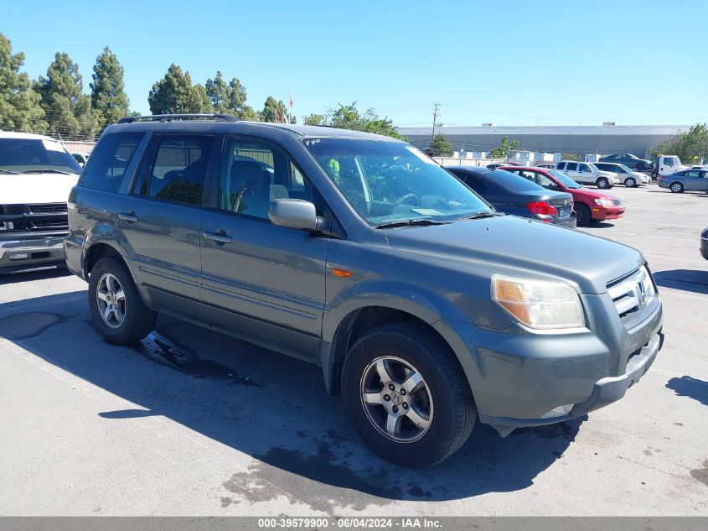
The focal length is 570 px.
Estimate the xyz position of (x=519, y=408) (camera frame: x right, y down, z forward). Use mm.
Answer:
(857, 736, 2939)

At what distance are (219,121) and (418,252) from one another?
242 centimetres

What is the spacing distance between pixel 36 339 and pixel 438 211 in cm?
399

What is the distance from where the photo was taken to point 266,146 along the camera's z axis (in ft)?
13.6

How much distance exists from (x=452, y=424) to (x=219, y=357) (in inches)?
104

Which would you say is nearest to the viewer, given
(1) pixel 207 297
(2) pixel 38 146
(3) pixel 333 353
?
(3) pixel 333 353

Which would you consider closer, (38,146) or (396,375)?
(396,375)

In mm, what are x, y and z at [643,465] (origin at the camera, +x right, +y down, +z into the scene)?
(1756, 1211, 3455)

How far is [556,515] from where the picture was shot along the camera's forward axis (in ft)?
9.68

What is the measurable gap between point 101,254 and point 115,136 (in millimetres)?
1138

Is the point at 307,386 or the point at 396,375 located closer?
the point at 396,375

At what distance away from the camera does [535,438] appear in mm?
3801

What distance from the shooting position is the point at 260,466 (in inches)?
132

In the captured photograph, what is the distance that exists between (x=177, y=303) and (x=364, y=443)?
206 centimetres

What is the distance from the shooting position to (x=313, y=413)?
4047 mm

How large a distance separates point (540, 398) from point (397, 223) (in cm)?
140

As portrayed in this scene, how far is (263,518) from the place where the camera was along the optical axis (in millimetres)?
2867

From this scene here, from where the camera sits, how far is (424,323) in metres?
3.27

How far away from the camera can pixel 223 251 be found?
4148 mm

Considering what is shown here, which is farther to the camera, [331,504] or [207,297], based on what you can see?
[207,297]

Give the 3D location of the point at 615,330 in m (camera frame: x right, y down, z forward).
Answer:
(1.40, 0.35, 3.05)

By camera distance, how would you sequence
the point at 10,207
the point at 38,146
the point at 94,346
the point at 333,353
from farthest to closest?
the point at 38,146
the point at 10,207
the point at 94,346
the point at 333,353

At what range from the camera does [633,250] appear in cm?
391
